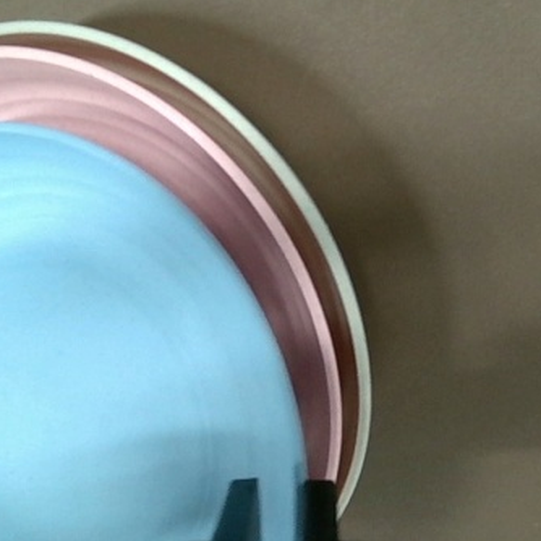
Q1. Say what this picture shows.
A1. A close view from a gripper camera of nested blue, pink and cream-rimmed round dishes on a plain brownish surface.

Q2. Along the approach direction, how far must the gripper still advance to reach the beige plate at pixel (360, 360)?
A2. 2.6 cm from the fingertips.

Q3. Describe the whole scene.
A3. Round dishes are nested together on the left side of the view, with a light blue one on top, a pink one around it and a cream-rimmed one outermost. They sit on a plain brownish surface that has soft shadows to the right. Two dark gripper fingertips show at the bottom edge.

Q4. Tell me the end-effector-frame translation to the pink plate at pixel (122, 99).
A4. Travel 4.3 cm left, 10.9 cm up and 1.9 cm forward.

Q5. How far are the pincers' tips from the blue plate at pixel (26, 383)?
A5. My estimate: 9.1 cm.

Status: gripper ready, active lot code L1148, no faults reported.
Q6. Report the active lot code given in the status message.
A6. L1148

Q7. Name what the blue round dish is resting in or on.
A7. The pink dish

